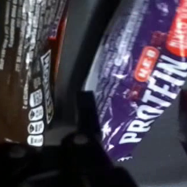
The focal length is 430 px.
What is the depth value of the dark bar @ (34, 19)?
~17.7 centimetres
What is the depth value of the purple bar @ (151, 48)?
~17.6 centimetres
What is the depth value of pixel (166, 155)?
~27.9 centimetres
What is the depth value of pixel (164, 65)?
~17.8 centimetres
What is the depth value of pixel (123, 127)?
~19.3 centimetres
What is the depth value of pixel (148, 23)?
~17.5 centimetres
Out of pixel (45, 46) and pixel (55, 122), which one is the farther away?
pixel (55, 122)
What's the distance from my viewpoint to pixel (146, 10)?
~17.5 centimetres
